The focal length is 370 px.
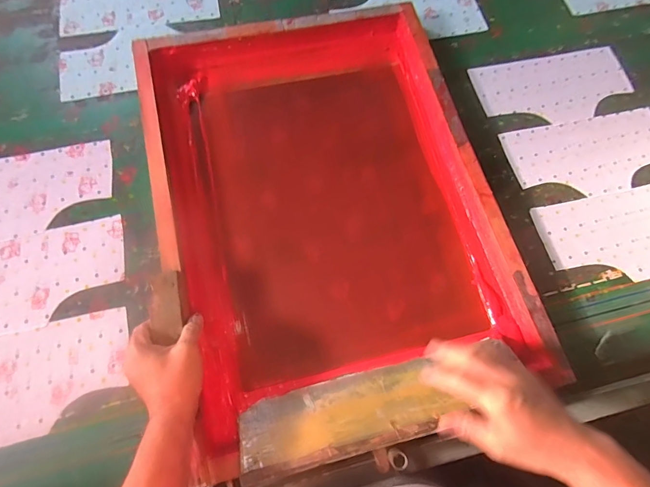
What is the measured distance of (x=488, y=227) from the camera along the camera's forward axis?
1.930ft

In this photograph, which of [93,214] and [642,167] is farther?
[642,167]

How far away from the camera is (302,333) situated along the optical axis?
1.793 feet

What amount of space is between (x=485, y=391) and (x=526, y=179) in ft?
1.373

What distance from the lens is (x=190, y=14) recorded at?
76.1 centimetres

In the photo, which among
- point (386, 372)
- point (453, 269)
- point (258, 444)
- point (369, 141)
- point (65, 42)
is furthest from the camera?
point (65, 42)

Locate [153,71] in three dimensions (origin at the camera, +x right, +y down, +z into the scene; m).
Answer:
(-0.307, -0.307, 0.662)

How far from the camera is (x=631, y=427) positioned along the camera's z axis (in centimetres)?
151.1

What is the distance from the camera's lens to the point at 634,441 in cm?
153.1

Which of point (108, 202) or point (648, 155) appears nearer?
point (108, 202)

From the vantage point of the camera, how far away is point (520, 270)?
560 mm

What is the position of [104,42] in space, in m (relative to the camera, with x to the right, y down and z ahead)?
(-0.437, -0.398, 0.732)

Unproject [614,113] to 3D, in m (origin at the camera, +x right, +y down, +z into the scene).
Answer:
(0.555, -0.249, 0.719)

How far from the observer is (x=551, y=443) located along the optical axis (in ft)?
1.204

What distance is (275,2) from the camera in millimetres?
775

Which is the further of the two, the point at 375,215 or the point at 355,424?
the point at 375,215

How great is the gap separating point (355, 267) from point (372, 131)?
10.01 inches

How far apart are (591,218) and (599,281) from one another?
4.39 inches

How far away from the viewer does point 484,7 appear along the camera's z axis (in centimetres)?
79.2

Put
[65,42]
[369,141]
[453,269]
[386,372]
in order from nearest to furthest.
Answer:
1. [386,372]
2. [453,269]
3. [369,141]
4. [65,42]

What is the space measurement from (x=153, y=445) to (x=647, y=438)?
192.0cm

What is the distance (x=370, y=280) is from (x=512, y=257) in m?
0.218

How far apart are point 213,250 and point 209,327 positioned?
11.9 centimetres
